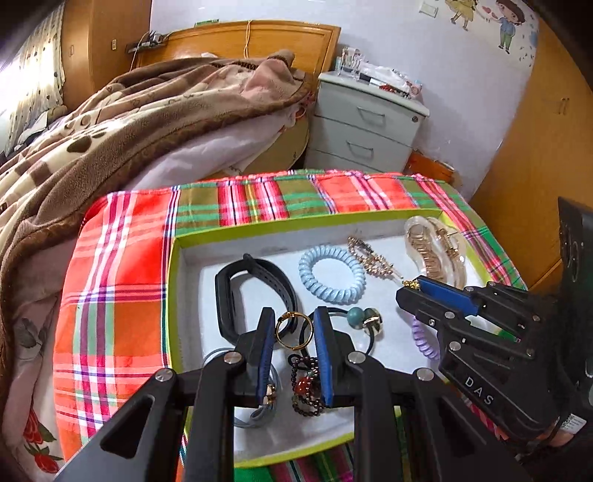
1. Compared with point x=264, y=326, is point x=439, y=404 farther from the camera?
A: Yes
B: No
B: No
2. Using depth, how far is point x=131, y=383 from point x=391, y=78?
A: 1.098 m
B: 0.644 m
A: 1.098 m
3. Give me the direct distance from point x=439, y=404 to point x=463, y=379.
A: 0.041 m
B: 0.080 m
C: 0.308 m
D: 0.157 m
A: 0.041 m
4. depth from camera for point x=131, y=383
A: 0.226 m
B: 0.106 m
B: 0.106 m
